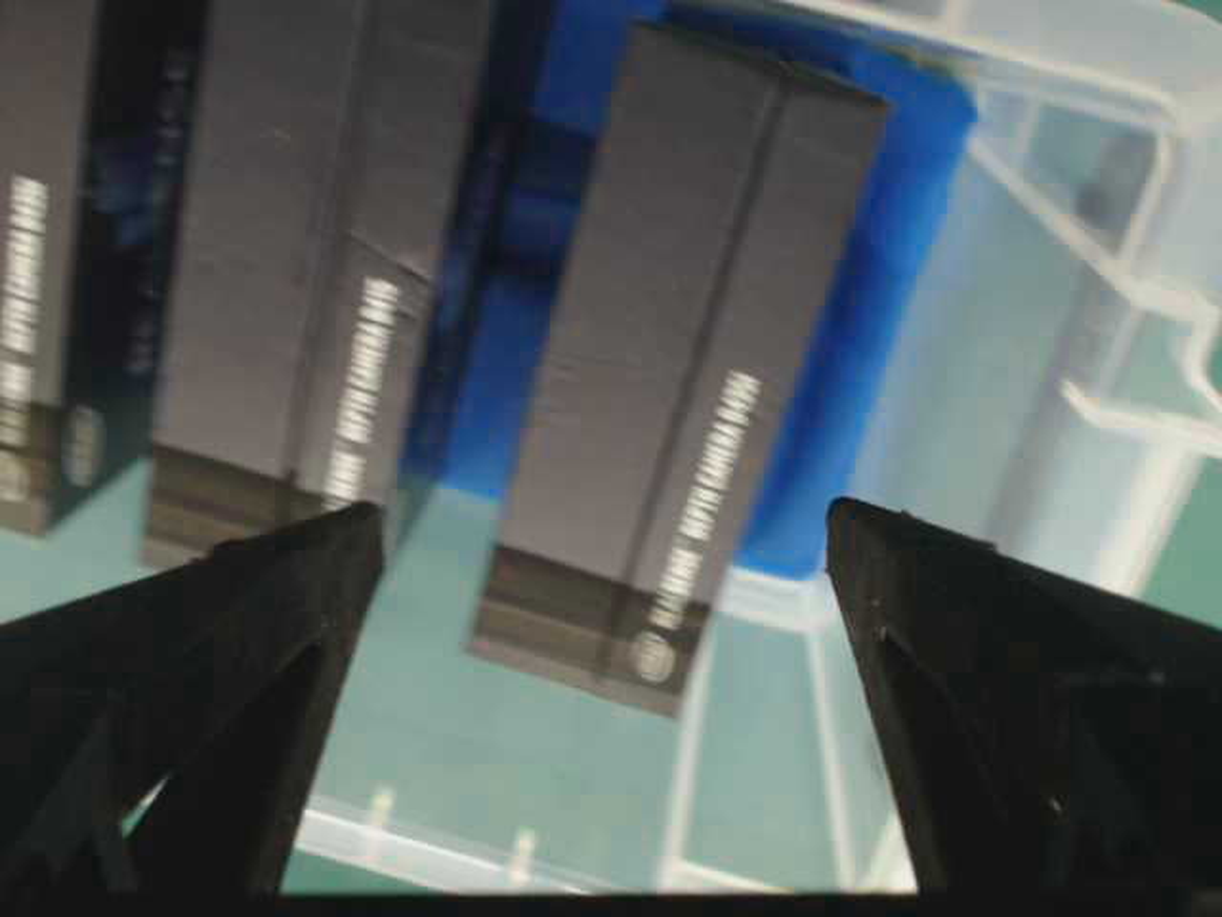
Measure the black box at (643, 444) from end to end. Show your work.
Real span: about 14.0 cm
Endpoints: (568, 682), (765, 59)
Span in pixels = sqrt((765 - 568)^2 + (682 - 59)^2) = 653 px
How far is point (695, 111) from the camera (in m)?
0.23
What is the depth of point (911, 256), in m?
0.33
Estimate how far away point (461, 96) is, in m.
0.24
